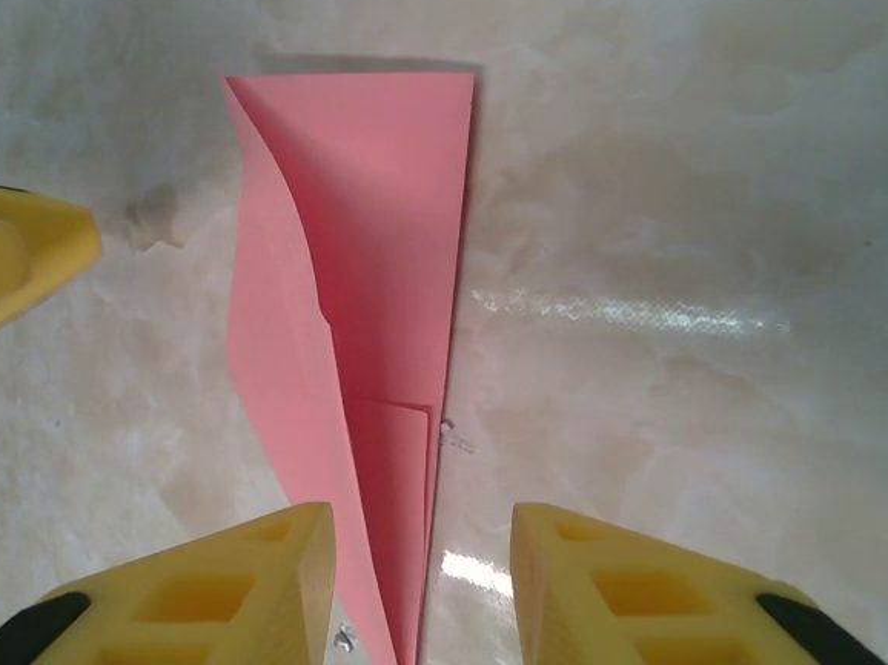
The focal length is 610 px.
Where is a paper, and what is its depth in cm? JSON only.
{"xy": [352, 314], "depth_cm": 19.0}
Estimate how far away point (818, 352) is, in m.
0.123
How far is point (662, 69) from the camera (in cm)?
13.9
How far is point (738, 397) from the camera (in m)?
0.131
